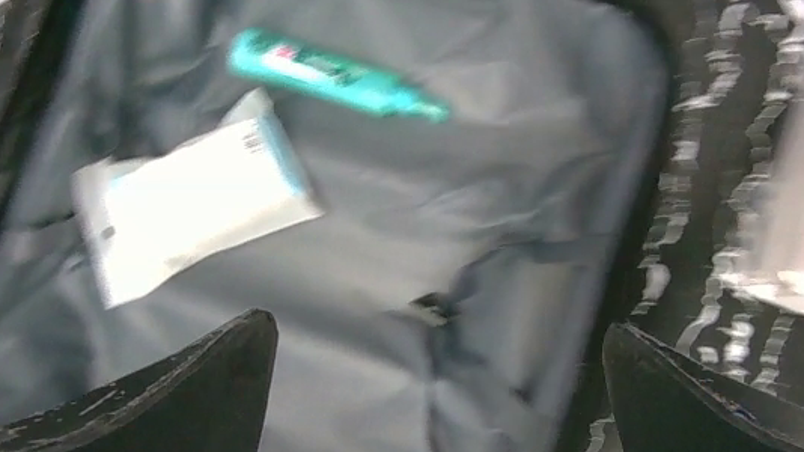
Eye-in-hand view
**After applying np.flipud to the image, which would appear lower, the bottle at (264, 56) or the packet at (181, 207)?**
the bottle

**A hand reaching in from which edge of the photo is more likely to knock the bottle at (264, 56), left or right?**
left

